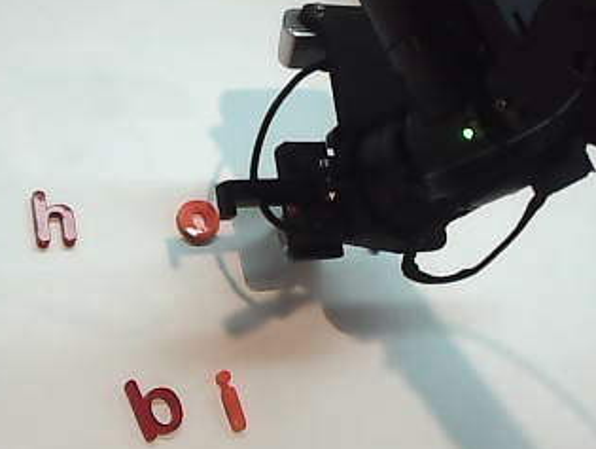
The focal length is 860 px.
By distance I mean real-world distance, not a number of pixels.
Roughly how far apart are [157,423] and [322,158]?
0.513ft

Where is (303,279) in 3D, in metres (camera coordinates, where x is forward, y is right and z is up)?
(0.500, 0.003, -0.032)

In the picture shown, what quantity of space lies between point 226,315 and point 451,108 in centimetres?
19.8

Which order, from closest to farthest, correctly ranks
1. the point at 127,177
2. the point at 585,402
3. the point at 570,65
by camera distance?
1. the point at 570,65
2. the point at 127,177
3. the point at 585,402

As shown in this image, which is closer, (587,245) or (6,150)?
(6,150)

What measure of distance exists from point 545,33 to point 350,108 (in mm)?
144

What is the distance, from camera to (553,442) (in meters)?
0.511

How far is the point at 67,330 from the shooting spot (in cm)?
43.6

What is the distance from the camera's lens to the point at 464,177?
1.118 ft

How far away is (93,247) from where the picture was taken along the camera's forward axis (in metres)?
0.462

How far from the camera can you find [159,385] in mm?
440

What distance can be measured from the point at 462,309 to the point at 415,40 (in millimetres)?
245

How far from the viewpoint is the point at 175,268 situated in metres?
0.474

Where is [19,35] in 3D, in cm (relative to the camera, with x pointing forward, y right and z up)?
(50.6, -16.5, 11.2)

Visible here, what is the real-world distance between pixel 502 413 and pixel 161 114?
269 millimetres

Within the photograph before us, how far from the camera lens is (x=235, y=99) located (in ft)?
1.778

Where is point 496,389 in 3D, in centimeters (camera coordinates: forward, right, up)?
(51.4, 11.8, -9.8)

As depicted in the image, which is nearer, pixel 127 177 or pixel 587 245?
pixel 127 177

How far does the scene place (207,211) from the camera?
1.617 feet

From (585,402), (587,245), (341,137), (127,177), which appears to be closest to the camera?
(341,137)

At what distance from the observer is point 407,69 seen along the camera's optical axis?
0.335 metres

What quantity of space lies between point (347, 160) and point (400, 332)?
144 mm

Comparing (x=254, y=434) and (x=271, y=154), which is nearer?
(x=254, y=434)
